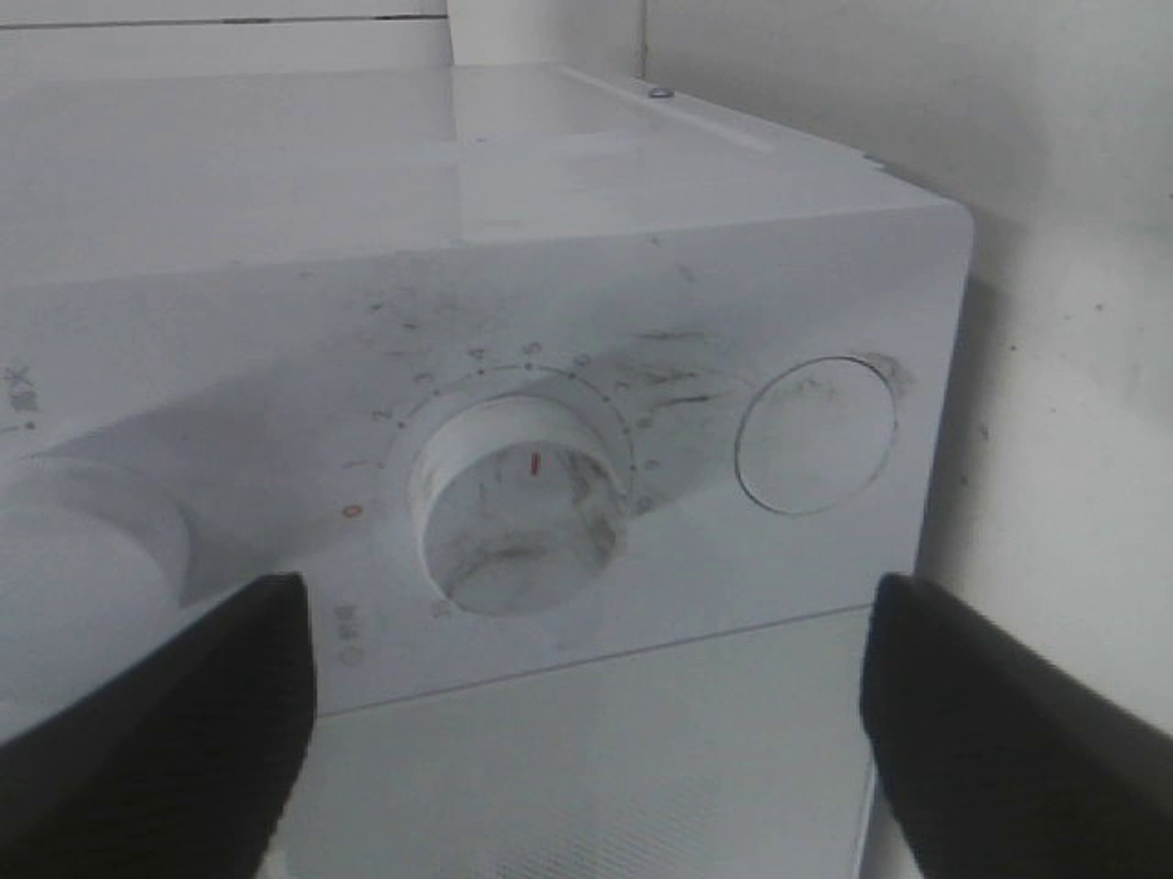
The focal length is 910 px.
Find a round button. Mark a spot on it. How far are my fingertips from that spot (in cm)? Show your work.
Where the fingertips would meet: at (587, 641), depth ≈ 12.0 cm
Round button: at (816, 434), depth ≈ 18.4 cm
Ahead = object depth - fingertip depth = 18.4 - 12.0 = 6.4 cm
Right of the fingertips ≈ 4.6 cm
Down from the fingertips ≈ -2.5 cm
Straight-line distance = sqrt(ahead^2 + right^2 + down^2) = sqrt(6.4^2 + 4.6^2 + (-2.5)^2) = 8.3 cm
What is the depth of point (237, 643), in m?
0.097
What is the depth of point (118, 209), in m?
0.171
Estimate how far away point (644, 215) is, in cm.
16.4
